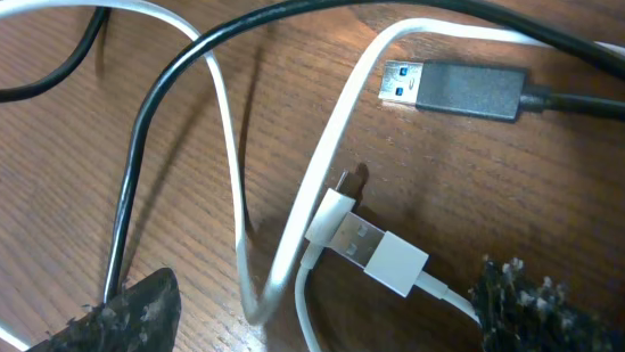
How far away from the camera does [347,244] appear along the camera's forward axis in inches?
4.41

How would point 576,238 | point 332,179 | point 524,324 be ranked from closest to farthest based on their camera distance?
point 524,324, point 576,238, point 332,179

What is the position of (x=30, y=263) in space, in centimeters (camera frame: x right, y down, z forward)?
(-11.8, 3.7, 15.6)

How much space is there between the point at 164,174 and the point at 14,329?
0.091 meters

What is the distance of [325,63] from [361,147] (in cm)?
3.3

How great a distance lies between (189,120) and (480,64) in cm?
10.4

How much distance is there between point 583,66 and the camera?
101 millimetres

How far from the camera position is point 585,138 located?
98mm

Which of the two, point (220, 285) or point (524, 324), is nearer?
point (524, 324)

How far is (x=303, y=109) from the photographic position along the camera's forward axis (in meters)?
0.126

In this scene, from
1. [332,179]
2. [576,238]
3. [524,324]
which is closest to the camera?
[524,324]

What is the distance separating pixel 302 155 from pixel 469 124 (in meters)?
0.053

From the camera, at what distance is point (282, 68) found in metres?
0.132

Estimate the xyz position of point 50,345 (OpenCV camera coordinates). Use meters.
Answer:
(-0.044, 0.028, 0.062)

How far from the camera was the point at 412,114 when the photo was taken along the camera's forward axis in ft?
0.375

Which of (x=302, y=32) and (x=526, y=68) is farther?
(x=302, y=32)

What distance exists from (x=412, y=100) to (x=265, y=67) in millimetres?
55

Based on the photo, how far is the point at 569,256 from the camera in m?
0.094

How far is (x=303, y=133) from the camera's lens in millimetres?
125

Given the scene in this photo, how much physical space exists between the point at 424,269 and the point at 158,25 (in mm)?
141

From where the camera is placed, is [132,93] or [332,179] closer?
[332,179]

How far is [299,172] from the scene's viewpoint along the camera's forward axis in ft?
0.403

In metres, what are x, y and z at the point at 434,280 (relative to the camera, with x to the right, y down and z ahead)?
(0.034, 0.029, 0.102)
